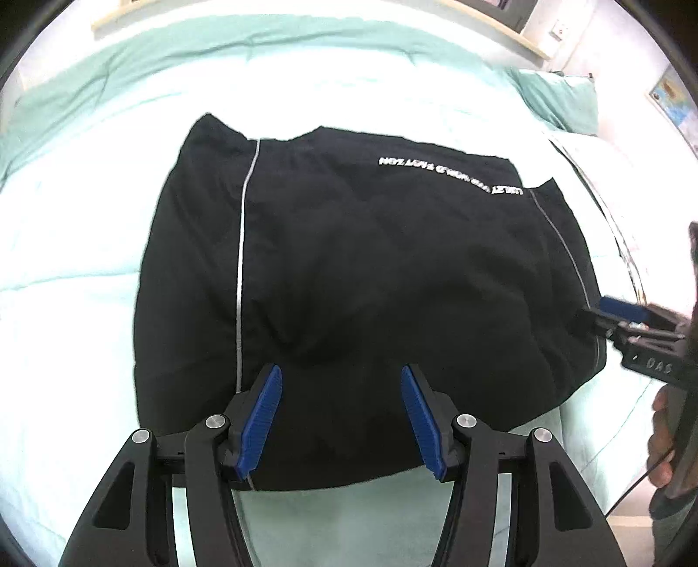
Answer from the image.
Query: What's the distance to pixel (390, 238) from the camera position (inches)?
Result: 7.2 in.
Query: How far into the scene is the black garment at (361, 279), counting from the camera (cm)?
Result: 16.9 cm.
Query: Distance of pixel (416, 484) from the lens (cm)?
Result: 17.1 cm.
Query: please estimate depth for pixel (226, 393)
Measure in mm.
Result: 141 mm.
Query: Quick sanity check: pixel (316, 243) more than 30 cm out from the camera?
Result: No.
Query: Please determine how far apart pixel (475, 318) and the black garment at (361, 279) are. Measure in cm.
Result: 8.4 cm.
